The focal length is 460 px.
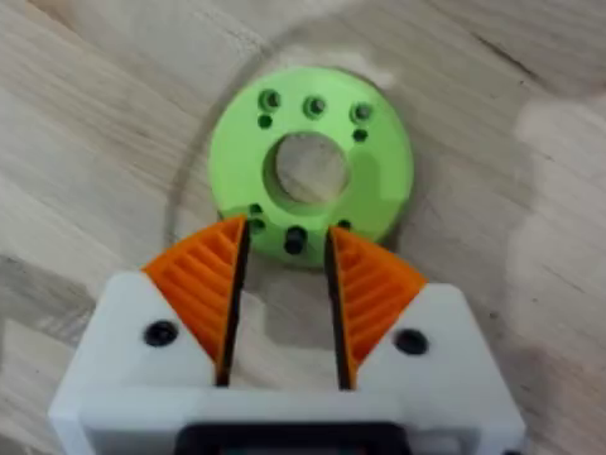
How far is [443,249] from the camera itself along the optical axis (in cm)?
21.8

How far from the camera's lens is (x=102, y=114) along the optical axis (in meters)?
0.224

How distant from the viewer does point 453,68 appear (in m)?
0.194

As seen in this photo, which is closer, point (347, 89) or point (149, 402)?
point (149, 402)

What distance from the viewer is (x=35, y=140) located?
0.769ft

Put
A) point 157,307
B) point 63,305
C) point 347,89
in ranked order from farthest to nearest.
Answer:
point 63,305
point 347,89
point 157,307

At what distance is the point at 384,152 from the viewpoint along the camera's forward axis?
18.9cm

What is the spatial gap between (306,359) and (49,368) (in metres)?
0.166

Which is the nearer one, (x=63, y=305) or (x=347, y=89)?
(x=347, y=89)

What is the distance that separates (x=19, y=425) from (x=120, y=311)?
23.6 centimetres

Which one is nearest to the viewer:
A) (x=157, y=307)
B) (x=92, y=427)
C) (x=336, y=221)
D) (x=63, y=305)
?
(x=92, y=427)

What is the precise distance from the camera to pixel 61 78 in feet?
0.727

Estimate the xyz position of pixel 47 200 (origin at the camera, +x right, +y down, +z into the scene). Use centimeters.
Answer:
(-14.0, -1.5, 24.5)

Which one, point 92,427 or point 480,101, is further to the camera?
point 480,101

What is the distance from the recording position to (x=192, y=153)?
22.3 cm

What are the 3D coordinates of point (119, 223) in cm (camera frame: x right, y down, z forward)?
(-9.8, -0.2, 24.2)

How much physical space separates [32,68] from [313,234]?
16.4 centimetres

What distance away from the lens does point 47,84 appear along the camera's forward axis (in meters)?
0.223

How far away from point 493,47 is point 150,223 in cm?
17.8

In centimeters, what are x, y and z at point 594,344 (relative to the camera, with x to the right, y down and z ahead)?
(13.3, 5.4, 22.2)

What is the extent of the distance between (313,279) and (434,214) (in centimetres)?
6.6

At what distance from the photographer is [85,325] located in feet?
0.882
